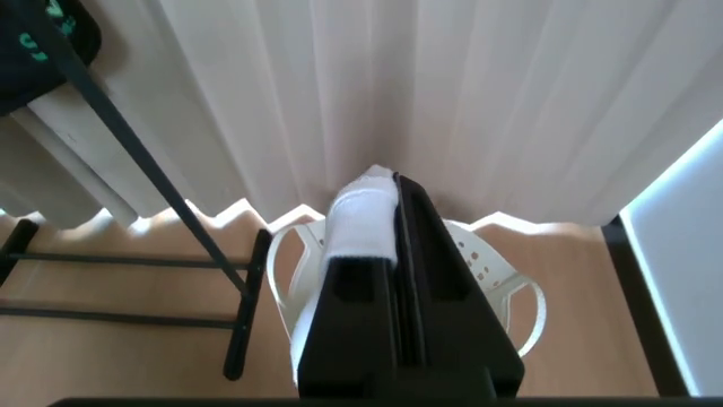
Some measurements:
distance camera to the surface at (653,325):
898 mm
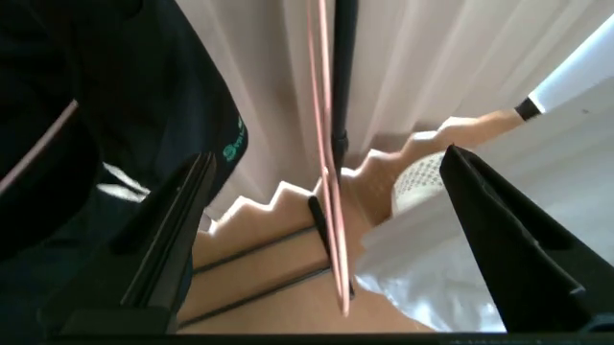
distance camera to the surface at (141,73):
343 mm
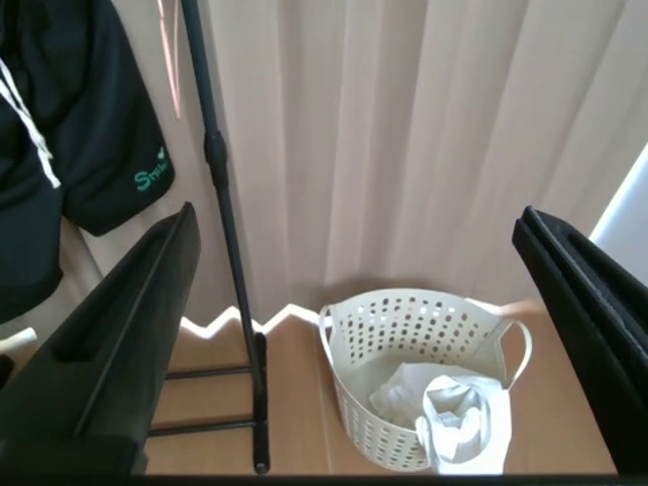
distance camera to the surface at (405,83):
909 mm
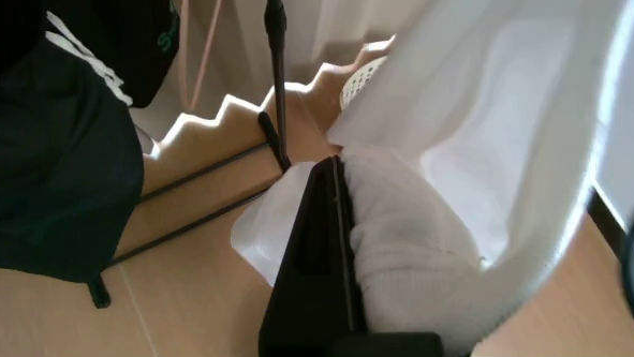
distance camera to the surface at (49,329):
1138 mm
